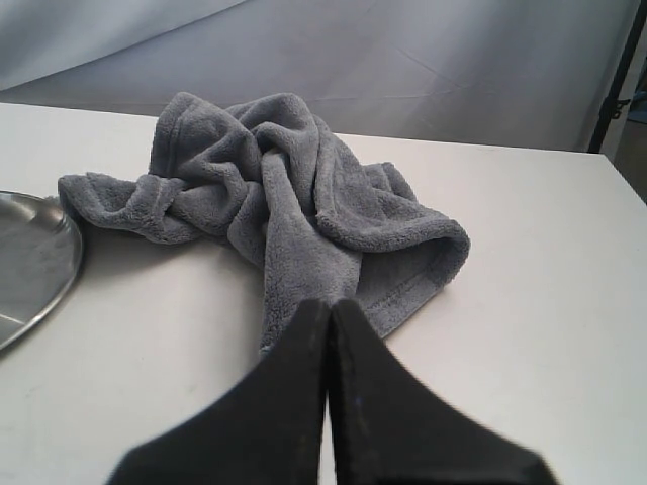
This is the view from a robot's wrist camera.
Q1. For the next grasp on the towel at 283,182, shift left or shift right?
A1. left

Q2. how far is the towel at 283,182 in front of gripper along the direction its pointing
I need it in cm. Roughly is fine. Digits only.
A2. 20

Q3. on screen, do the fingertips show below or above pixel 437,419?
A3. above

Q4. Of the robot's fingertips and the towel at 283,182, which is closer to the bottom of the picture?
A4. the robot's fingertips

